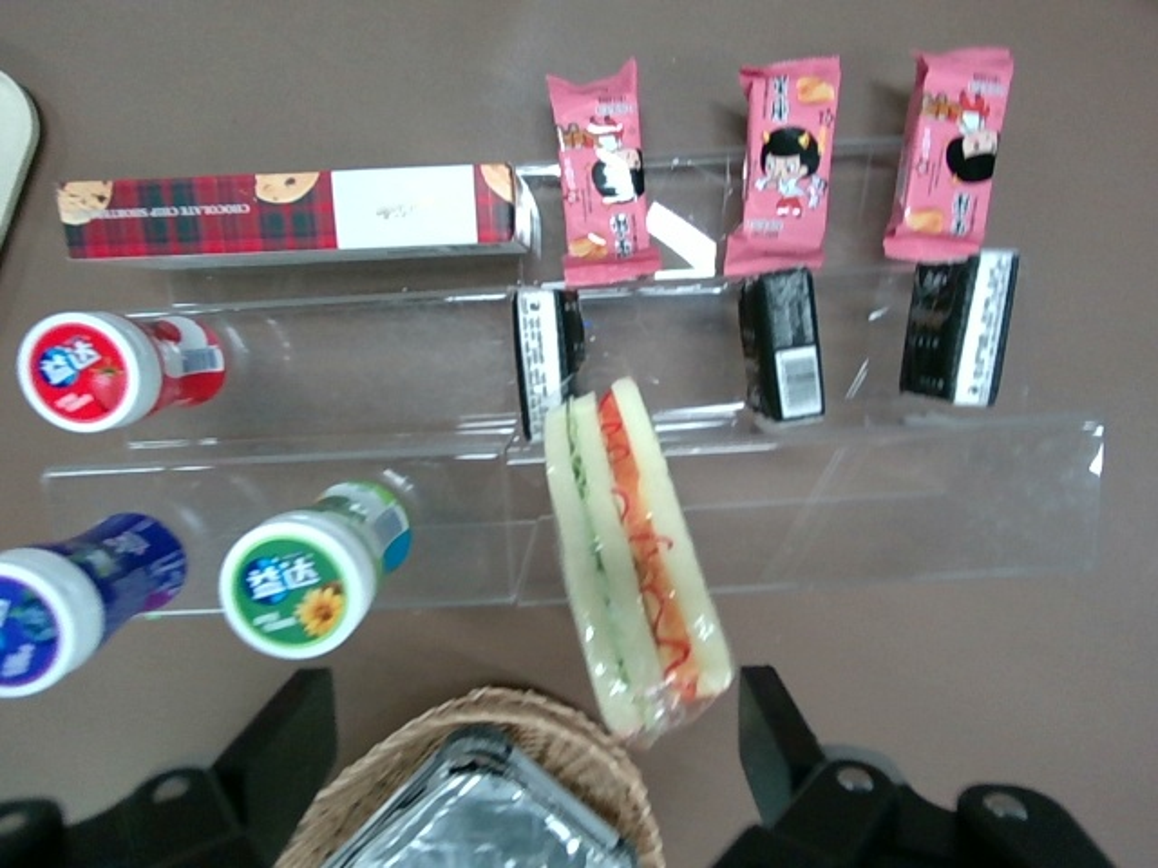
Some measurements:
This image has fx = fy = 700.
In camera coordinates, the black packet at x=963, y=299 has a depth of 33.3 cm.
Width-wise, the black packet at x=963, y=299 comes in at 4.9 cm.
